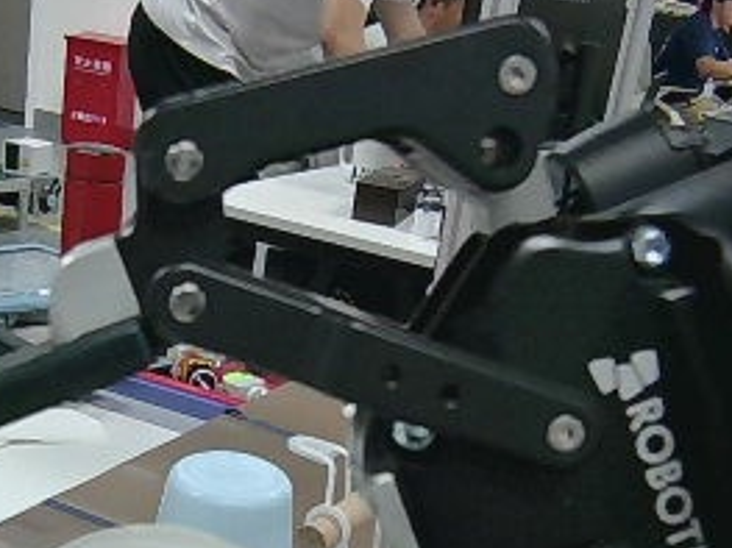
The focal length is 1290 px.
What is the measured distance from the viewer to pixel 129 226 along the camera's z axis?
191mm

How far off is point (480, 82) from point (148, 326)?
5.9cm

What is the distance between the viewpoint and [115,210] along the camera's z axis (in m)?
1.34

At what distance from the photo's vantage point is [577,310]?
7.61 inches

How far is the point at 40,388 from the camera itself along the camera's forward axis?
0.18m

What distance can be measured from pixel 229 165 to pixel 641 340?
0.217 ft

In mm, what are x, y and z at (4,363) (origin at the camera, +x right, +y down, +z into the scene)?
(-52, 13, 182)

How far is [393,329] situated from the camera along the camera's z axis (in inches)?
7.30

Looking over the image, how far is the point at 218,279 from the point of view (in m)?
0.18

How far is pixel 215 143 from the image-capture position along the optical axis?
0.18 m

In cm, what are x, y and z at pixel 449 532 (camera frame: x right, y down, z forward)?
(1.3, 3.9, 19.3)

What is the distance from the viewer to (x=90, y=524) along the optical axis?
0.85m

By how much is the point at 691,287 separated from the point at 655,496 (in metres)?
0.03

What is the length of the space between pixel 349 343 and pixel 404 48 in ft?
0.14

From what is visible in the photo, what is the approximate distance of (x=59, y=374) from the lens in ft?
0.58

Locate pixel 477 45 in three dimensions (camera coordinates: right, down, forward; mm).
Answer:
(15, -32, 189)
